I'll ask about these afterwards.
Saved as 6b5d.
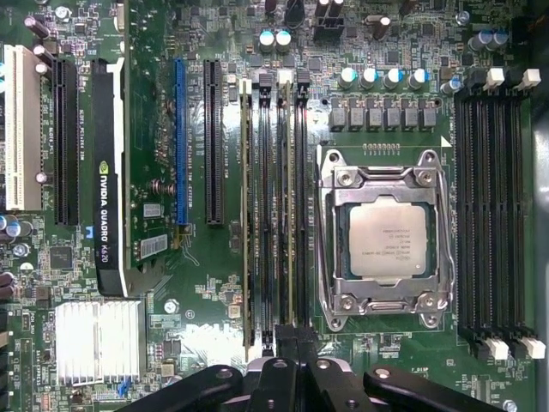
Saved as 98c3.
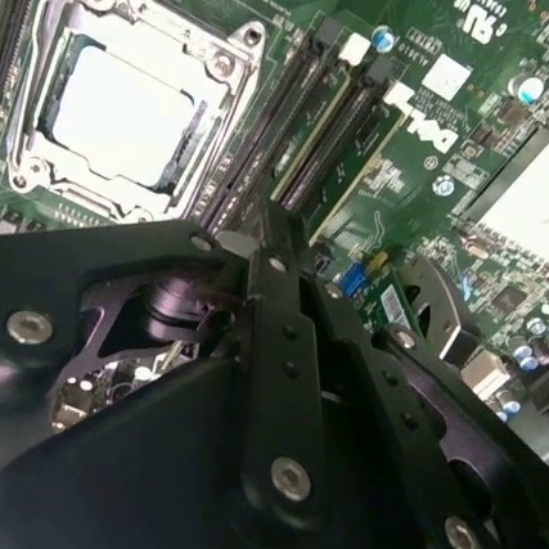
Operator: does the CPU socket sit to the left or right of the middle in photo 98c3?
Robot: left
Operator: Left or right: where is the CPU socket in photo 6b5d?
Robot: right
